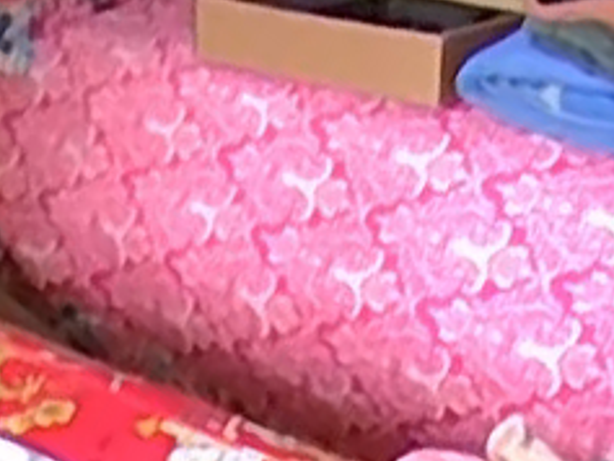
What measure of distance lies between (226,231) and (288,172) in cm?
10.3

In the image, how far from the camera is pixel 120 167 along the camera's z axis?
6.131 feet

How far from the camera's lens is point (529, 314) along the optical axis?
4.915 ft

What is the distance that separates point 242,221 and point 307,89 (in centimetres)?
17.0

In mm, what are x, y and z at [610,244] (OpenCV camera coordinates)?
(295, 14, 1465)

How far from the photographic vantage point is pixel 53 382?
120.0cm

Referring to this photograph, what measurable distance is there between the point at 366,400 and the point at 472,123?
12.96 inches

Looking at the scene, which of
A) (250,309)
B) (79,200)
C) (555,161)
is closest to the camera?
(555,161)

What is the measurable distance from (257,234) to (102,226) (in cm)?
24.7

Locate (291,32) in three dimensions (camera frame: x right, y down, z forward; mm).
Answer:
(-18, -225, 1718)

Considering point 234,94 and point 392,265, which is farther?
point 234,94

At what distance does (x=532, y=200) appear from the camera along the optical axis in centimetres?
151.8

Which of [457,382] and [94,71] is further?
[94,71]

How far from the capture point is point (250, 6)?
1.71 metres

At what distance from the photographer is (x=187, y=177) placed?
1806 millimetres

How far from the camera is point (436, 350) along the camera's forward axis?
1566 millimetres

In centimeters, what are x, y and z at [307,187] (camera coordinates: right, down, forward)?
(0.0, -4.8, 171.2)

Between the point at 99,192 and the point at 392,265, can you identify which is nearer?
the point at 392,265

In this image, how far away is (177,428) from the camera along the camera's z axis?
3.666ft

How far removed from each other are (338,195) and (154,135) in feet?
0.93

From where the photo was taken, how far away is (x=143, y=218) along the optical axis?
6.039 ft

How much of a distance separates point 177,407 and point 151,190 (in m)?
0.72

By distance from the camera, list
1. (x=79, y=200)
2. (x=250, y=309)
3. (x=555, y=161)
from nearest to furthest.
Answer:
(x=555, y=161), (x=250, y=309), (x=79, y=200)
